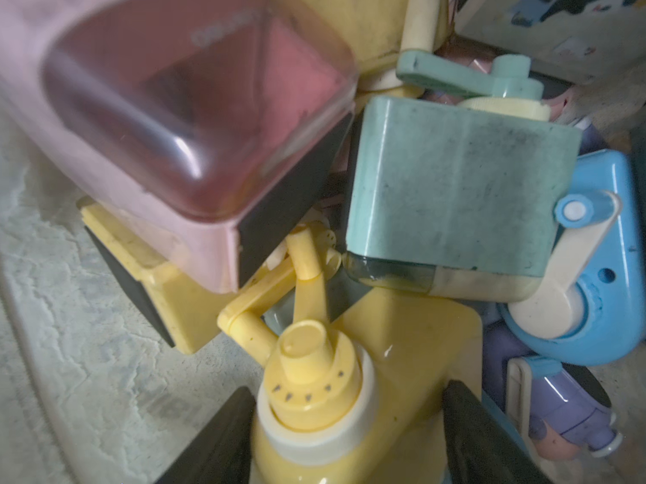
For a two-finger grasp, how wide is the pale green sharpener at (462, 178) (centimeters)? Just about 8.4 cm.
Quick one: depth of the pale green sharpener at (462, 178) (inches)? Depth: 4.1 in.
